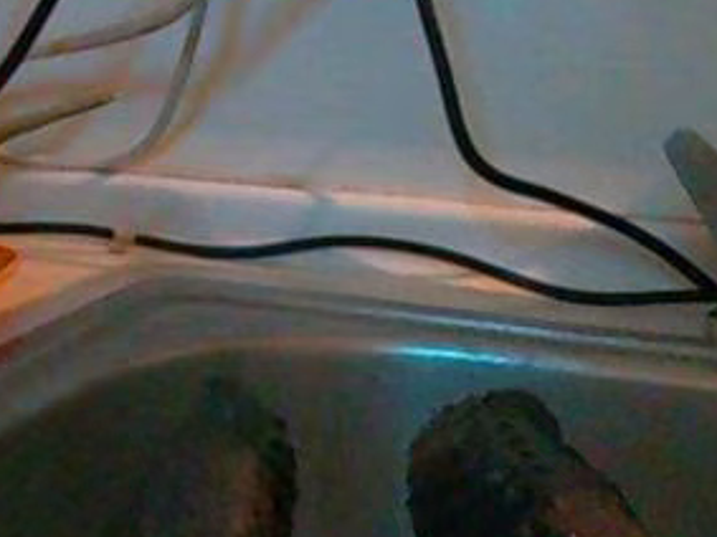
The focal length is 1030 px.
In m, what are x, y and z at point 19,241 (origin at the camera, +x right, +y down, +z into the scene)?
(-0.169, -0.013, 0.499)

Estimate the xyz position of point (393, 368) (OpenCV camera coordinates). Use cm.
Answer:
(1.3, 3.8, 38.4)

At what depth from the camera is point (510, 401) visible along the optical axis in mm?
94

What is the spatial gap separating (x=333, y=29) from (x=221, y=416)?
388 millimetres

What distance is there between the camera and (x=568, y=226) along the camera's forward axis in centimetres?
44.6

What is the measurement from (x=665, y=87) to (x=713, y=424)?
14.5 cm

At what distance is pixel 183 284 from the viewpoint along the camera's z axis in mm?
433

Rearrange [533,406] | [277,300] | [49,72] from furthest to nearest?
[49,72]
[277,300]
[533,406]

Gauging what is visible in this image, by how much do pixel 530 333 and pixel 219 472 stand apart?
0.323 m

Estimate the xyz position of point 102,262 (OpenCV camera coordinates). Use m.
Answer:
(-0.119, -0.003, 0.465)

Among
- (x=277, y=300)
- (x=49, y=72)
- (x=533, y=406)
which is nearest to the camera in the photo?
(x=533, y=406)

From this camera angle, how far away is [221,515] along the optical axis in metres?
0.074

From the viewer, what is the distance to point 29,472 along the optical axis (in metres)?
0.301

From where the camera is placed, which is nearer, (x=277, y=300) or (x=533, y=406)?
(x=533, y=406)

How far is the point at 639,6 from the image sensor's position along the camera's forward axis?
0.428 m

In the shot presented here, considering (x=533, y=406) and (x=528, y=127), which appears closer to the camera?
(x=533, y=406)

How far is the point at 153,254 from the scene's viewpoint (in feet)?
1.593

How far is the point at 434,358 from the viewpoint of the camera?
1.256 ft

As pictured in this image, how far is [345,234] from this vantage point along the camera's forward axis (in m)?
0.474

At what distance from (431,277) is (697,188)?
0.413ft

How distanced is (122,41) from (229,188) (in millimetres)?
84

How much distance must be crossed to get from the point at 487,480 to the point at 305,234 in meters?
0.397
